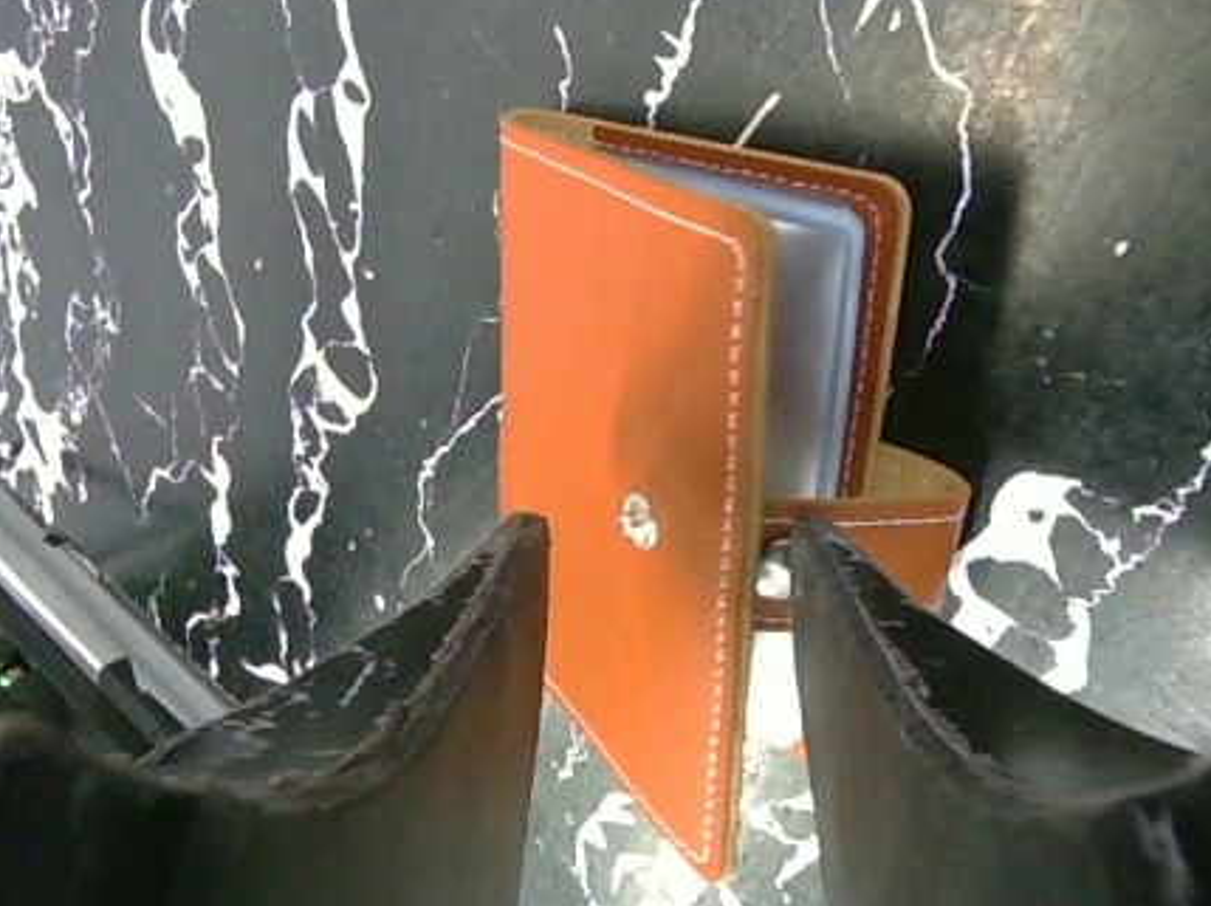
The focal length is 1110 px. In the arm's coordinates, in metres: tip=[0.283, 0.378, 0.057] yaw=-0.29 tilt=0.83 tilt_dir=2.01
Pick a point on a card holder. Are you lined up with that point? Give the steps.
Card holder: at (633, 278)
Where the gripper would land if lowered straight down: (685, 540)
Gap right in the image ≈ -0.010 m
Gap up in the image ≈ 0.034 m
Image right, in the arm's axes = (cos(yaw), sin(yaw)) = (cos(-0.29), sin(-0.29)) = (0.958, -0.286)
Image up, in the arm's axes = (-sin(yaw), cos(yaw)) = (0.286, 0.958)
Move = gap right * image right + gap up * image up = -0.010 * (0.958, -0.286) + 0.034 * (0.286, 0.958) = (0.000, 0.035) m
Target = tip + move = (0.283, 0.378) + (0.000, 0.035) = (0.283, 0.413) m
Length of the move = sqrt(0.000^2 + 0.035^2) = 0.035 m
Lined up (within 0.02 m)? 0.035 >= 0.02, so no
